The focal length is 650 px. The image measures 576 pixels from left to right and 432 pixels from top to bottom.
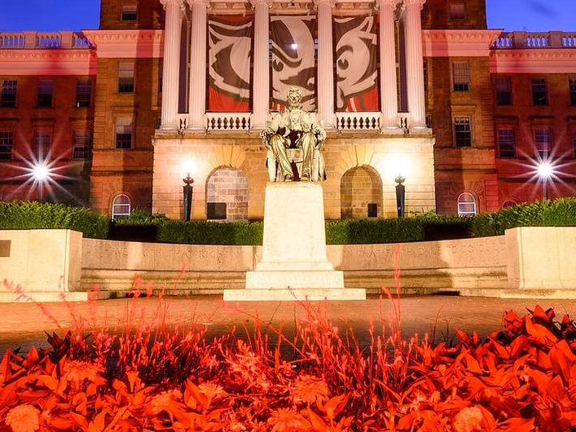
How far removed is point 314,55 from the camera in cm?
3348

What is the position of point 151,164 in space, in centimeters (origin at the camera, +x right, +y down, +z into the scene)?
(-758, -299, 3633)

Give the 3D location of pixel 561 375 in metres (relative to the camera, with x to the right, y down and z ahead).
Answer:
(1.30, 0.74, 3.10)

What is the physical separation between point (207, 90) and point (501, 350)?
31.2m

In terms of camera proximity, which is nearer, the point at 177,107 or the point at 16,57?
the point at 177,107

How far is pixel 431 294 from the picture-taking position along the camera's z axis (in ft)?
45.6

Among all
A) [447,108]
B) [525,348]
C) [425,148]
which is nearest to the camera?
[525,348]

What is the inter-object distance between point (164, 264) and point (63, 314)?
6.68 meters

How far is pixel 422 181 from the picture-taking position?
31.6 meters

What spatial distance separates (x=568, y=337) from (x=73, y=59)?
41137 mm

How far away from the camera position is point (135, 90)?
1466 inches

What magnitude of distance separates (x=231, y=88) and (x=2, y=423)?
31.5 m

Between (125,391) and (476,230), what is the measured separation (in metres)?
16.5

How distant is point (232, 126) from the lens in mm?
32238

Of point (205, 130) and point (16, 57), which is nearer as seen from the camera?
point (205, 130)

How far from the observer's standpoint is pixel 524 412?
297 centimetres

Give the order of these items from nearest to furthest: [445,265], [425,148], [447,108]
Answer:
1. [445,265]
2. [425,148]
3. [447,108]

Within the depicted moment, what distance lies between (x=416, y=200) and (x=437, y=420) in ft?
95.7

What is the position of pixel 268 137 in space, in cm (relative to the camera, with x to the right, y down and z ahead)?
(-46, -191, 1541)

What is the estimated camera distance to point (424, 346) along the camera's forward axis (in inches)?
138

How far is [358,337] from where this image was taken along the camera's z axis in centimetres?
687

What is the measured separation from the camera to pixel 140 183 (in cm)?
3652

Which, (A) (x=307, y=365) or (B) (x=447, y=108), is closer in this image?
(A) (x=307, y=365)
